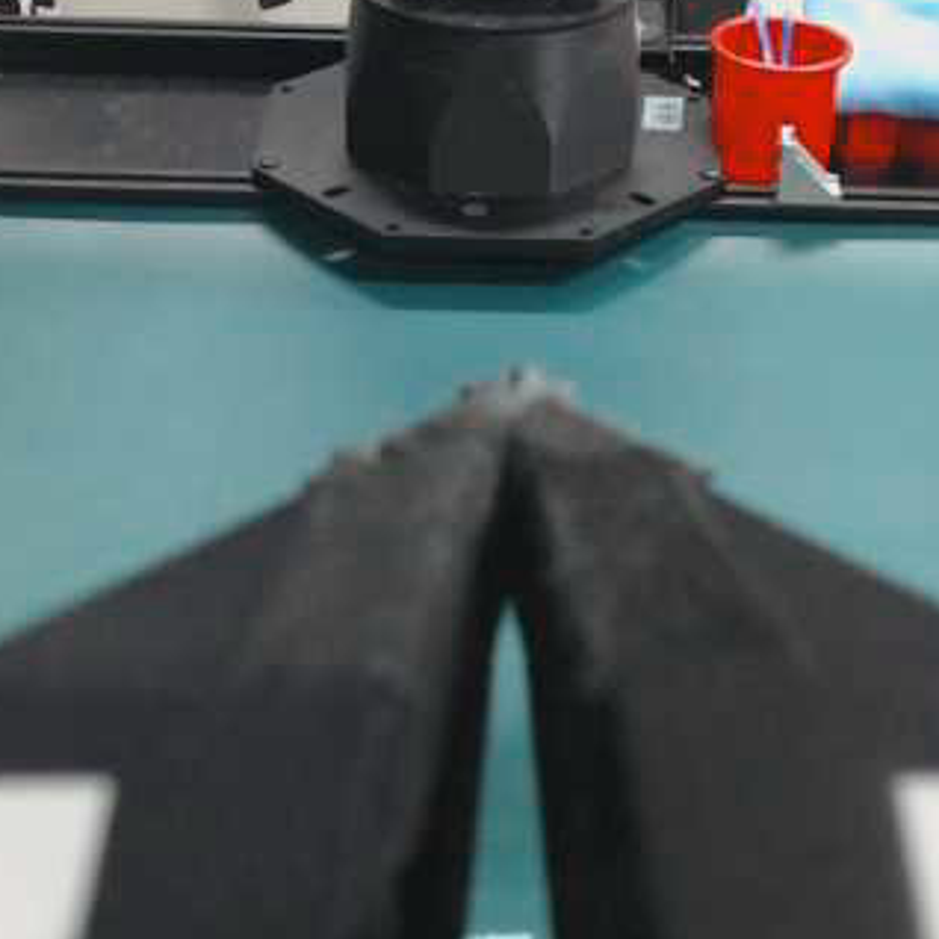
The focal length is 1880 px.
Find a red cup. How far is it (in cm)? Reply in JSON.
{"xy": [781, 95], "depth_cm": 82.6}
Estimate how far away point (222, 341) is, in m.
0.740
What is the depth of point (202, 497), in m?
0.649
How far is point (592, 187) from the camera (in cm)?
80.3
